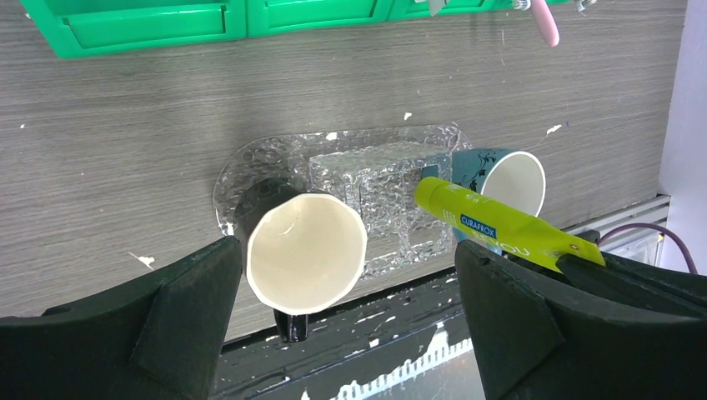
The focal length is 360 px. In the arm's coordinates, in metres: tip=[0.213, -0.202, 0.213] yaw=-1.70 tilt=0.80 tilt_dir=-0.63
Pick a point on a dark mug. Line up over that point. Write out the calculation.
Dark mug: pixel (300, 231)
Going straight down, the gripper lands at: (279, 202)
Error right in the image ~ 0.015 m
Error up in the image ~ -0.023 m
Image right, in the arm's axes = (cos(yaw), sin(yaw)) = (cos(-1.70), sin(-1.70)) = (-0.129, -0.992)
Image up, in the arm's axes = (-sin(yaw), cos(yaw)) = (0.992, -0.129)
Move = error right * image right + error up * image up = 0.015 * (-0.129, -0.992) + (-0.023) * (0.992, -0.129) = (-0.025, -0.012) m
Goal = tip + move = (0.213, -0.202) + (-0.025, -0.012) = (0.188, -0.214) m
Length of the move = sqrt((-0.025)**2 + (-0.012)**2) = 0.028 m
Lined up before the move (within 0.02 m)? 0.028 >= 0.02, so no
